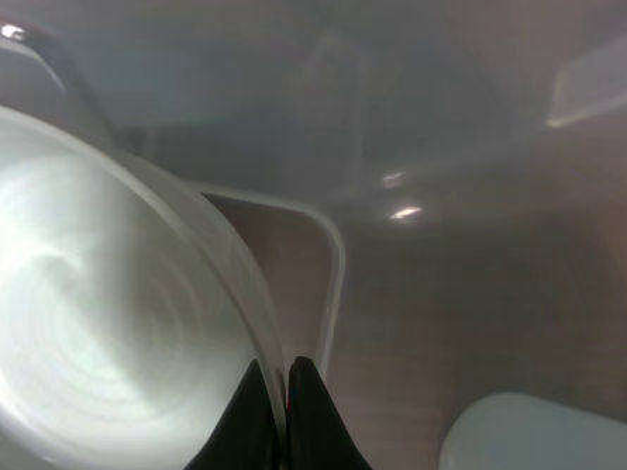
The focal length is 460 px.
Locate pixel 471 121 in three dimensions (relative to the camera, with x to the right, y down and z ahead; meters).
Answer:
(0.063, -0.046, 0.188)

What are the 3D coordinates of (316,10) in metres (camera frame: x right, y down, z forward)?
(0.001, -0.083, 0.168)

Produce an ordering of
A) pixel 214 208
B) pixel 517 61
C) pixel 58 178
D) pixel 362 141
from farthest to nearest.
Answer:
pixel 517 61
pixel 362 141
pixel 214 208
pixel 58 178

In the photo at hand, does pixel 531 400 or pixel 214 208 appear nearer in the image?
pixel 214 208

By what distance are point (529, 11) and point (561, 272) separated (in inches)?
4.34

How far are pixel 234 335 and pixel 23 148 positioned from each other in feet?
0.227

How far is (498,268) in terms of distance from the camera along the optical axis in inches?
7.57

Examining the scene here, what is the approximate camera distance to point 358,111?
0.173 metres

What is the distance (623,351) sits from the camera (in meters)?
0.212

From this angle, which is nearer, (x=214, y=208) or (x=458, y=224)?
(x=214, y=208)

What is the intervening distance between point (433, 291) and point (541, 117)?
88mm

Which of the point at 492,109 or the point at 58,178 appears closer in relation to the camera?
the point at 58,178

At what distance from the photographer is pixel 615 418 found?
21.1 cm

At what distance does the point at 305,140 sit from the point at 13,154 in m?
0.095

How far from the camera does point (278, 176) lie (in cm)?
16.4

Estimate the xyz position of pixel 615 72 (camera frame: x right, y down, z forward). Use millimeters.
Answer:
(132, -72, 210)

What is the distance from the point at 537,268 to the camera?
0.198 metres

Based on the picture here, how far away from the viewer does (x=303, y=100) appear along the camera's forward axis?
0.546 feet

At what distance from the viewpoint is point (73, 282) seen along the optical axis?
0.373ft

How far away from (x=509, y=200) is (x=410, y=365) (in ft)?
0.258

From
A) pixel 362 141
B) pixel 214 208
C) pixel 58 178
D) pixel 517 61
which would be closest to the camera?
pixel 58 178

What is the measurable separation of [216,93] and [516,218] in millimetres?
130

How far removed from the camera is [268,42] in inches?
6.39
